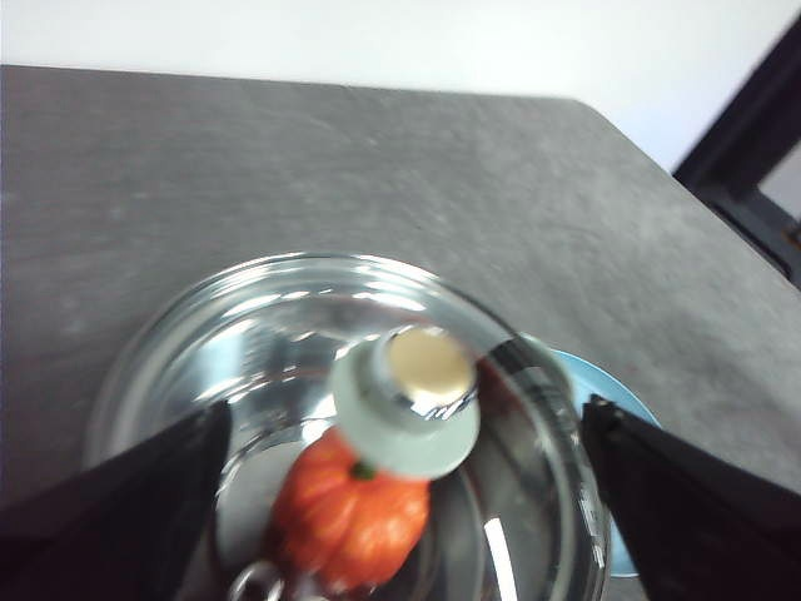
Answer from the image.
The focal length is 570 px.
Distance from the claw tips to the pumpkin at (351, 520) is estimated at 0.160 m.
